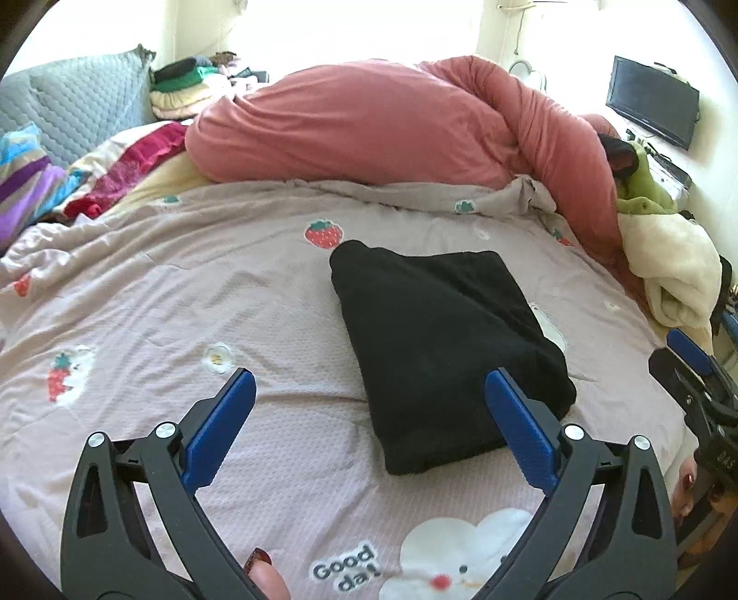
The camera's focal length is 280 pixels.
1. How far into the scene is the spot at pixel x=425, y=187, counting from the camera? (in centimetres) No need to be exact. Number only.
47
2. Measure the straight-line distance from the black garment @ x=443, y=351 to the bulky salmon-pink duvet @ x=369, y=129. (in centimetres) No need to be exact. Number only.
40
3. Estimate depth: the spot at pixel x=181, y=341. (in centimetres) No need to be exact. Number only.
25
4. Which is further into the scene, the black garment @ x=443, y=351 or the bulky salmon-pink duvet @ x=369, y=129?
bulky salmon-pink duvet
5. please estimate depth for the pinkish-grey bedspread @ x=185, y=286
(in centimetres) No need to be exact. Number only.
30
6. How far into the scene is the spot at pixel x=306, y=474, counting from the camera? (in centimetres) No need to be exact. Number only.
18
